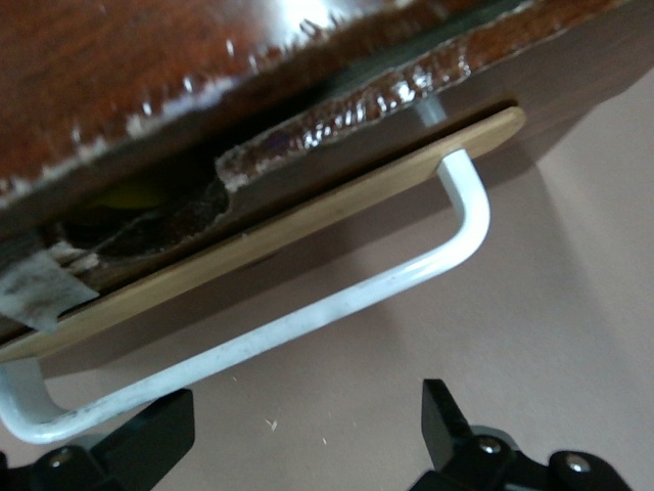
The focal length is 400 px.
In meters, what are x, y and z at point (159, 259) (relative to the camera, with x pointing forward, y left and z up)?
(0.108, 0.047, -0.003)

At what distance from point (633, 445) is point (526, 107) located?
227 mm

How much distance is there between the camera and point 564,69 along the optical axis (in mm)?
104

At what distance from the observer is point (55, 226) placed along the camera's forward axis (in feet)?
0.275

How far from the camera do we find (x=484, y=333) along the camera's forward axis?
0.836 ft

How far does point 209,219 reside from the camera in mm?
100

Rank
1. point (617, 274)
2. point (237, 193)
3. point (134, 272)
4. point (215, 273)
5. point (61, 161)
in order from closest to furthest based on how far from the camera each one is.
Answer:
1. point (61, 161)
2. point (237, 193)
3. point (134, 272)
4. point (215, 273)
5. point (617, 274)

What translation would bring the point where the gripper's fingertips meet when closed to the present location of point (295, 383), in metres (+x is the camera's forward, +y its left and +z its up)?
(0.103, 0.013, -0.028)

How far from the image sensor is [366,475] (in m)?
0.252

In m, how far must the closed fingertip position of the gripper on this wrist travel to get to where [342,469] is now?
0.121

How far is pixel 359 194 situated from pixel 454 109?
0.037 m

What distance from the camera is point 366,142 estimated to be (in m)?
0.094

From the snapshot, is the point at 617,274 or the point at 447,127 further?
the point at 617,274

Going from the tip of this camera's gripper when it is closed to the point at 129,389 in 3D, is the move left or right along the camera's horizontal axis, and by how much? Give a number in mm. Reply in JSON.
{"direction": "left", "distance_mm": 52}

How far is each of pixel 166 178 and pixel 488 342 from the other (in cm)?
23.0

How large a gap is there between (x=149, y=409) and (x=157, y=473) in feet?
0.066

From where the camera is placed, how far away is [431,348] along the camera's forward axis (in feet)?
0.847

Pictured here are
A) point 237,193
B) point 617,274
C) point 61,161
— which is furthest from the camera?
point 617,274

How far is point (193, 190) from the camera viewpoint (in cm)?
9.4

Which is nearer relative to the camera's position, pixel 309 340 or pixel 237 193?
pixel 237 193

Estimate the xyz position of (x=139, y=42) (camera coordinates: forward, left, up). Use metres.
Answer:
(0.072, 0.035, 0.038)

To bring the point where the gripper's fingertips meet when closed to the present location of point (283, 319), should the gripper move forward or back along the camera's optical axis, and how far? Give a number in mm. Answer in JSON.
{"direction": "back", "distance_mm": 46}

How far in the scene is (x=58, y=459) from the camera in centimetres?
10.6

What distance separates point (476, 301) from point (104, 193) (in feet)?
0.761

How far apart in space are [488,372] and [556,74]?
7.72 inches

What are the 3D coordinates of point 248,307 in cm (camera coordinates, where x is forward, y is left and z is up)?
(28.0, 5.8, -4.1)

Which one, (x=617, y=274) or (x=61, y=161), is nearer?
(x=61, y=161)
